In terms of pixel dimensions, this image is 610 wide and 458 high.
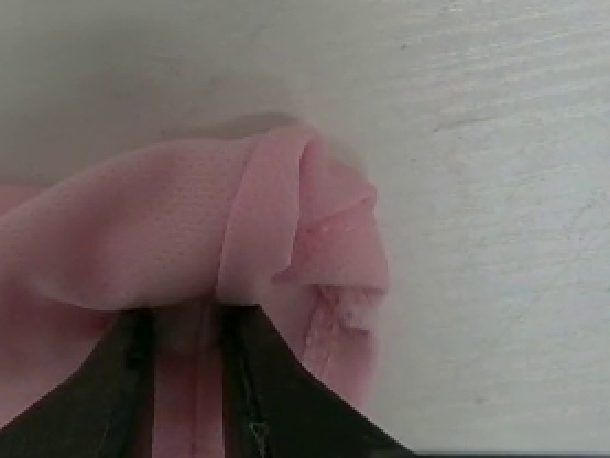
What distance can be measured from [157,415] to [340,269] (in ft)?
0.132

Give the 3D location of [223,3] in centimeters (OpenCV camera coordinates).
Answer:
(-1.2, -3.4, 13.0)

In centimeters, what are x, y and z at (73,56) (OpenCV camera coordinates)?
(-3.6, -2.7, 13.2)

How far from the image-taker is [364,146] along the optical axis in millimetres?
140

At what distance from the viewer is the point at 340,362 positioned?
0.499 feet

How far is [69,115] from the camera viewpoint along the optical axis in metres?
0.135

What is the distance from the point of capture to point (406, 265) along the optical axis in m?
0.149

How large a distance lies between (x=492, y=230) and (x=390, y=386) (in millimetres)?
33

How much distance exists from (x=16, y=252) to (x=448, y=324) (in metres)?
0.074

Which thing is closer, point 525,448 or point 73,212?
point 73,212

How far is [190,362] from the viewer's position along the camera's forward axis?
0.476ft

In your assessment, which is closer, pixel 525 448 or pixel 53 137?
pixel 53 137

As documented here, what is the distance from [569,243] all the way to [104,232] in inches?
3.00

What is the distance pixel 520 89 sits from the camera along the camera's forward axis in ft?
0.454

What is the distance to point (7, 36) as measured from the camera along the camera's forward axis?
130 millimetres

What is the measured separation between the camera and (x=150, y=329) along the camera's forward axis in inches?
5.18

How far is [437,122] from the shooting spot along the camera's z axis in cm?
14.0

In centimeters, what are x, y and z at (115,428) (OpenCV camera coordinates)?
(-2.0, 2.1, 9.0)

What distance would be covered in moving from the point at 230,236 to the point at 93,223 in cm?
2.2

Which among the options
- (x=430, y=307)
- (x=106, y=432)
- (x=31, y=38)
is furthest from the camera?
(x=430, y=307)

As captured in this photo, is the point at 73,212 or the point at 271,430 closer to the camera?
the point at 271,430

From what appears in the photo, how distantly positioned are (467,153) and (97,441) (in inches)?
3.14

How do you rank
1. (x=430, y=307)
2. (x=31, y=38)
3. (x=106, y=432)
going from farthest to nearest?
(x=430, y=307), (x=31, y=38), (x=106, y=432)
